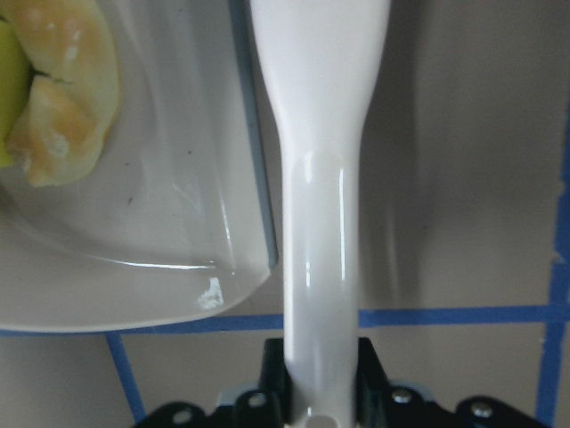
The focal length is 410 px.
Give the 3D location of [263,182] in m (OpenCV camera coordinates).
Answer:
(-0.013, -0.014, 0.200)

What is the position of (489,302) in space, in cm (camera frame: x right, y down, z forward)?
(10.1, 4.6, 20.9)

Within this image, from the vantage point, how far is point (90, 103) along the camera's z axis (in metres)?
0.182

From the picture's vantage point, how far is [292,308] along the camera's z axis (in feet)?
0.419

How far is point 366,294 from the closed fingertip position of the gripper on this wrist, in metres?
0.068

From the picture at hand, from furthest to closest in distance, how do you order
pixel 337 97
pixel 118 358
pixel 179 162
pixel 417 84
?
pixel 118 358 → pixel 179 162 → pixel 417 84 → pixel 337 97

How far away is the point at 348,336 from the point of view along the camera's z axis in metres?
0.127

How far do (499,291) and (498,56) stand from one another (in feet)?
0.366

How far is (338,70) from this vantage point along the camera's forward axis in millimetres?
119

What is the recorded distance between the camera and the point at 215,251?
21.8cm

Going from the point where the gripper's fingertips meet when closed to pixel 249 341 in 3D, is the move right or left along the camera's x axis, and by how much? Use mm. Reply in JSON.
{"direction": "left", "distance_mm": 35}

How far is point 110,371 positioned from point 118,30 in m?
0.207

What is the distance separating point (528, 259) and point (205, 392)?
0.203 metres

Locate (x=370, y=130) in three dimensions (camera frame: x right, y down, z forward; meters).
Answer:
(0.036, -0.037, 0.187)

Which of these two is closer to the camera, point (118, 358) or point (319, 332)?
point (319, 332)

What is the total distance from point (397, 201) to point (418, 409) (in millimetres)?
109

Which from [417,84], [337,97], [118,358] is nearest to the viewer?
[337,97]

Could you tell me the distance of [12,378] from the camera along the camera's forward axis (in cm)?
28.6

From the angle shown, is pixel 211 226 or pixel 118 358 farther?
pixel 118 358

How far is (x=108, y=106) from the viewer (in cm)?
18.8

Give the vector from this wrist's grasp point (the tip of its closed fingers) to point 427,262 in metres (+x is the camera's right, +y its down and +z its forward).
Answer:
(0.058, -0.034, 0.048)

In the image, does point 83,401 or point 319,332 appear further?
point 83,401

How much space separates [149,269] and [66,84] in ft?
0.337

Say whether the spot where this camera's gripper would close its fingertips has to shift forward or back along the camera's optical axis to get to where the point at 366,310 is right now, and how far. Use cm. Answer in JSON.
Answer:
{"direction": "forward", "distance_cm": 6.3}

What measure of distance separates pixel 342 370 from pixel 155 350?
16.8cm

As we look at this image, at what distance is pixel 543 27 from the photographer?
0.536ft

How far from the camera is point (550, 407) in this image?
0.224 meters
